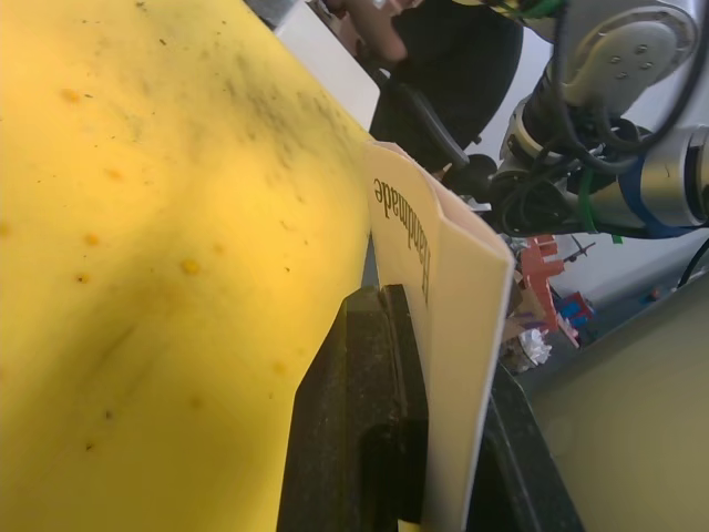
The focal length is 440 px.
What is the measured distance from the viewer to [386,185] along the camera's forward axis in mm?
89

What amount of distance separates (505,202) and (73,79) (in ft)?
1.006

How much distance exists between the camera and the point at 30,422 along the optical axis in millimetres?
105

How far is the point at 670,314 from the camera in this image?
0.212m

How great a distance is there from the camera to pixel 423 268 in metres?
0.067

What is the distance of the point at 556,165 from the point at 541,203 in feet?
0.116

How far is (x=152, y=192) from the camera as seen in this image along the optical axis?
17.2 centimetres

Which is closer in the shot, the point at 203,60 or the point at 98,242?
the point at 98,242

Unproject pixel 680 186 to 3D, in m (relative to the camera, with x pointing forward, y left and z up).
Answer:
(0.276, -0.211, 0.052)

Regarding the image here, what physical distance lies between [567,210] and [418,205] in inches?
12.46

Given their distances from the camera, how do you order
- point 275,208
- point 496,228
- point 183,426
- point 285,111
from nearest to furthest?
point 183,426, point 275,208, point 285,111, point 496,228

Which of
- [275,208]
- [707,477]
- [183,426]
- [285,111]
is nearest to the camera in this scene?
[183,426]

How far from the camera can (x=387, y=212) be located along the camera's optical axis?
9.0 centimetres

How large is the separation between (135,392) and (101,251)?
0.048m

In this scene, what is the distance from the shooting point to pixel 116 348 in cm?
12.9

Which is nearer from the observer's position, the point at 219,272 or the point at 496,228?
the point at 219,272

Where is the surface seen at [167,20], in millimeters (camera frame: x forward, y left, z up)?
(244, 105, 140)

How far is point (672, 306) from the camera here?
21.6cm

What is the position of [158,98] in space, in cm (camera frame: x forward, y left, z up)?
(20.4, 9.1, 8.0)

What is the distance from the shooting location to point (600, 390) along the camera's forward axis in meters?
0.209

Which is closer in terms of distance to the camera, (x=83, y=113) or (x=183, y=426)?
(x=183, y=426)

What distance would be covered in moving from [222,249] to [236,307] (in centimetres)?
2.7
